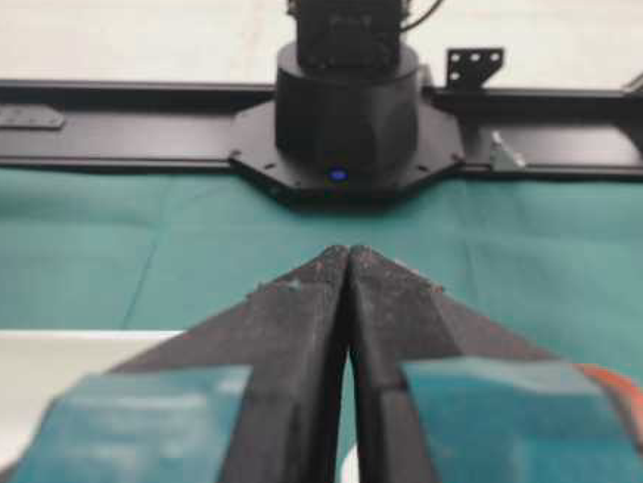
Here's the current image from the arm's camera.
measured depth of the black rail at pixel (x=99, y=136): 92 centimetres.
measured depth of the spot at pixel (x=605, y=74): 324 centimetres.
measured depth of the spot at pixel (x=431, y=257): 72 centimetres.
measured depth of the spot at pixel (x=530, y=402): 9 centimetres.
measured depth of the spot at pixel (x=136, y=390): 9 centimetres.
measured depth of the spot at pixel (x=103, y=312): 66 centimetres.
